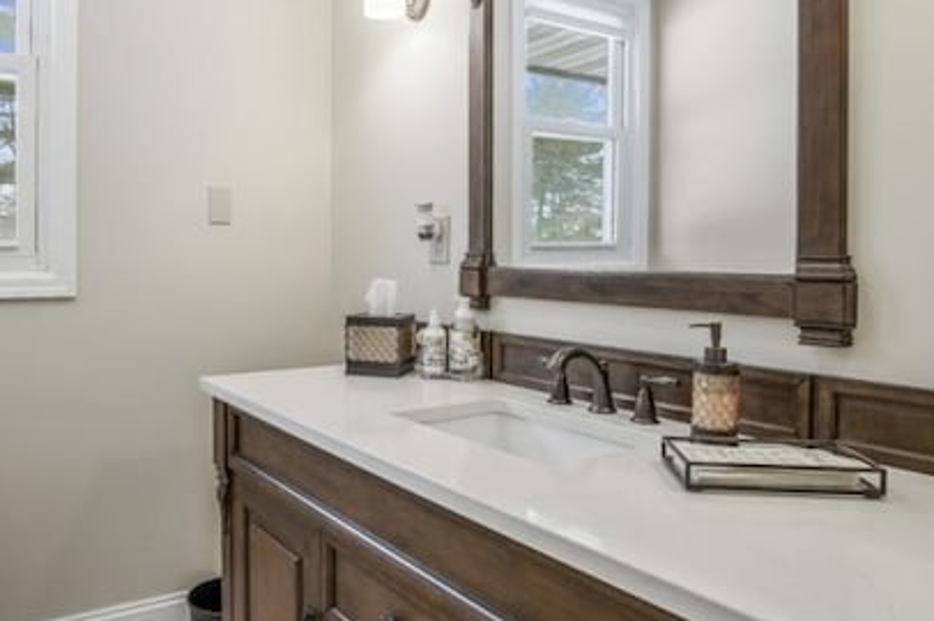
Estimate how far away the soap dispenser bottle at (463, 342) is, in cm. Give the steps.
Opposite edges: (465, 298), (465, 379)
Physical span ≈ 19.9 cm
Apparent span = 379 − 298 = 81 px
Focal length ≈ 740 px
Depth = focal length × physical span ÷ apparent span = 740 × 19.9 ÷ 81 = 181.8 cm
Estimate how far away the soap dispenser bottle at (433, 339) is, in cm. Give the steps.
Opposite edges: (433, 310), (433, 377)
Physical span ≈ 16.7 cm
Apparent span = 377 − 310 = 67 px
Depth = focal length × physical span ÷ apparent span = 740 × 16.7 ÷ 67 = 184.4 cm
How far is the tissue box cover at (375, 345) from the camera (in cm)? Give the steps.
Opposite edges: (343, 345), (415, 345)
Physical span ≈ 17.9 cm
Apparent span = 415 − 343 = 72 px
Depth = focal length × physical span ÷ apparent span = 740 × 17.9 ÷ 72 = 184.0 cm
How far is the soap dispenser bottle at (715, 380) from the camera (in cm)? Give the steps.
Opposite edges: (717, 321), (715, 440)
Physical span ≈ 19.1 cm
Apparent span = √((717 − 715)² + (440 − 321)²) = 119 px
Depth = focal length × physical span ÷ apparent span = 740 × 19.1 ÷ 119 = 118.8 cm
